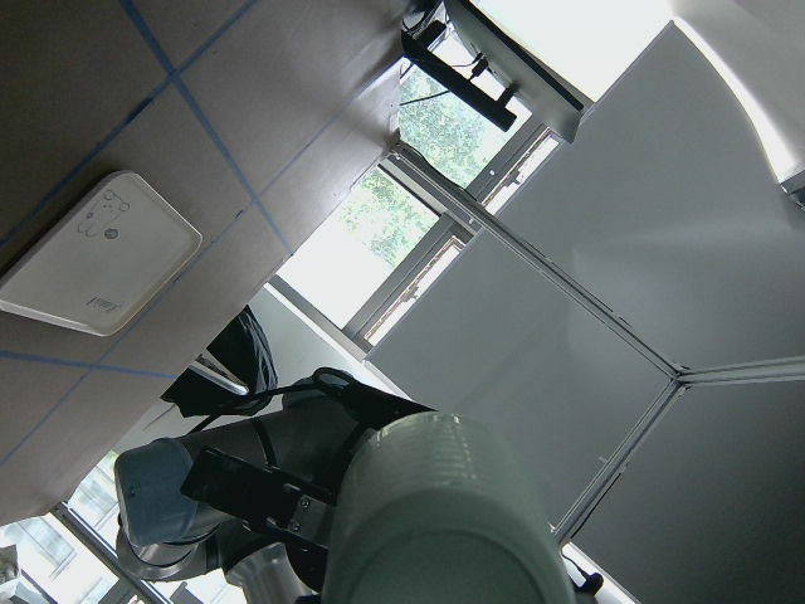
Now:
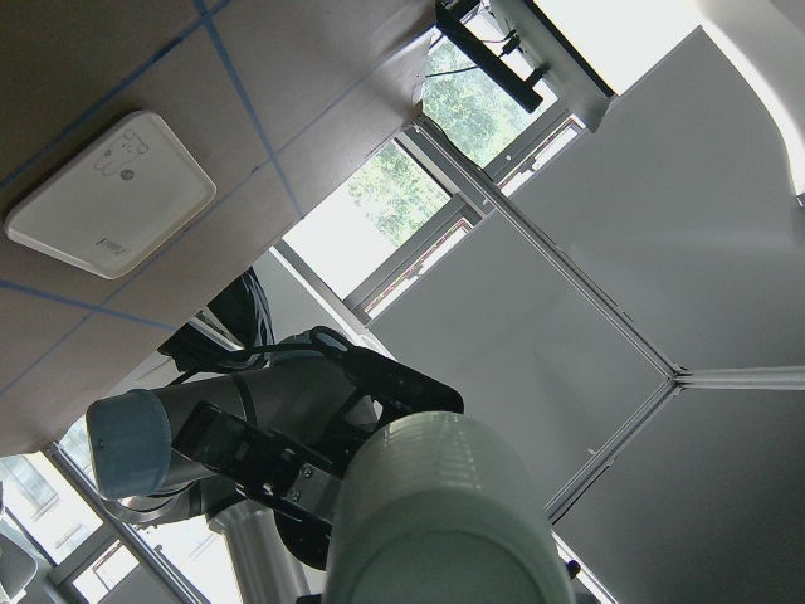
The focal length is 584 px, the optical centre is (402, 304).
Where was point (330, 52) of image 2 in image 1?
[301, 93]
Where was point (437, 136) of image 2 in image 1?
[416, 161]
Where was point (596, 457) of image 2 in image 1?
[608, 465]
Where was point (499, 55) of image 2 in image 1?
[470, 78]
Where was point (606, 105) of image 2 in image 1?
[579, 117]
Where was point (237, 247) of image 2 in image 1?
[228, 290]
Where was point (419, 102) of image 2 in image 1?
[396, 130]
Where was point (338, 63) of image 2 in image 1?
[311, 103]
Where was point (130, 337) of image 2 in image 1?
[130, 390]
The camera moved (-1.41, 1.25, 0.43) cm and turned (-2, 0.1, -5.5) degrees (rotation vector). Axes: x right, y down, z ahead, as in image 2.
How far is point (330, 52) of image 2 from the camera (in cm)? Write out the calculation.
In image 1: (301, 93)
Lens distortion: small
Corrected for the turn = (301, 93) rotated by (2, -0.1, 5.5) degrees = (321, 61)
Parallax in x = 321 − 330 = -9 px, too small to triangulate
Estimated depth ≈ 89.6 cm
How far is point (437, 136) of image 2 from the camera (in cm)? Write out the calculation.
In image 1: (416, 161)
Lens distortion: small
Corrected for the turn = (416, 161) rotated by (2, -0.1, 5.5) degrees = (430, 141)
Parallax in x = 430 − 437 = -7 px, too small to triangulate
Estimated depth ≈ 144.1 cm
